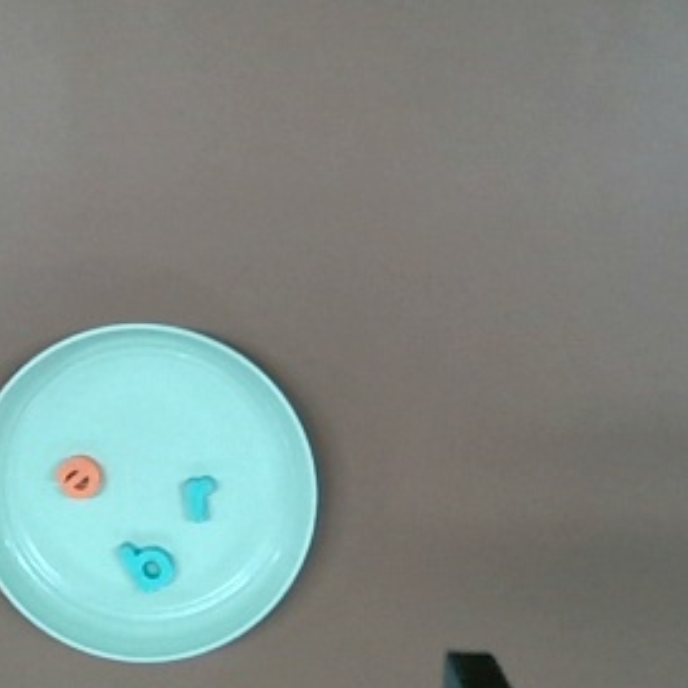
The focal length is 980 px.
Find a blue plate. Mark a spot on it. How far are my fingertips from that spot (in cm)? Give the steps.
Where the fingertips would meet: at (164, 674), depth ≈ 16.4 cm
Blue plate: at (158, 567), depth ≈ 57.4 cm
Ahead = object depth − fingertip depth = 57.4 − 16.4 = 41.0 cm
Right of the fingertips ≈ -3.1 cm
Down from the fingertips ≈ 8.7 cm
Straight-line distance = √(ahead² + right² + down²) = √(41.0² + (-3.1)² + 8.7²) = 42.0 cm
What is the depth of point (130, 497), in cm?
57.4
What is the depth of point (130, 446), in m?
0.570
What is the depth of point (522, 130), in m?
0.546
